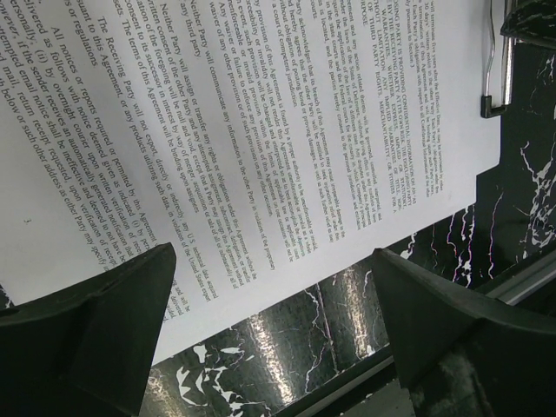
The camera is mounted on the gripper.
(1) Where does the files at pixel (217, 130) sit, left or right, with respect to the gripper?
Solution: Left.
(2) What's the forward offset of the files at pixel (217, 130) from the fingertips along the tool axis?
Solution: Around 5.8cm.
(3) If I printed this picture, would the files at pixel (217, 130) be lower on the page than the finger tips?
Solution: No.
